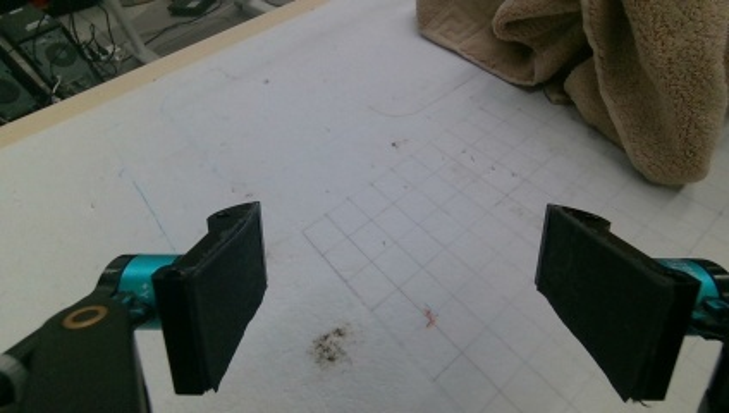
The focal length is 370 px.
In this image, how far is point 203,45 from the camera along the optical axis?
0.425 meters

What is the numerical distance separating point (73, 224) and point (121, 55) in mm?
1843

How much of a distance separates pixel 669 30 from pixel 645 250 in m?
0.122

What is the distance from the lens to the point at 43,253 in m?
0.251

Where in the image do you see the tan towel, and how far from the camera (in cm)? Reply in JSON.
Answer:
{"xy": [602, 76], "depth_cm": 23.2}

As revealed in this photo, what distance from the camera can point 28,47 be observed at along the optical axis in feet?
4.015

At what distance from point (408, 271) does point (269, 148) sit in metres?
0.152

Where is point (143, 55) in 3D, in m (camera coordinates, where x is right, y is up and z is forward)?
(-0.973, 0.663, 1.629)

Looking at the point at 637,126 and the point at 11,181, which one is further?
the point at 11,181

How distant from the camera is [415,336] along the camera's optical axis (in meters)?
0.196

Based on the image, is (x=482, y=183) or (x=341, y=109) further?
(x=341, y=109)

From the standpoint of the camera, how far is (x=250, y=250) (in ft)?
0.299

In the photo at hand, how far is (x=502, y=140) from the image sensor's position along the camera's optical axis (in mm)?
279

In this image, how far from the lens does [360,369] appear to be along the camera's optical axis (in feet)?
0.617

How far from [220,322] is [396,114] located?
25.9 centimetres

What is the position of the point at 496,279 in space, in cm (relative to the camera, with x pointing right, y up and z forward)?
(7.5, -4.1, 21.2)

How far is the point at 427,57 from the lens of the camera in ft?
1.176

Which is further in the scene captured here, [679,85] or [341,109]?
[341,109]
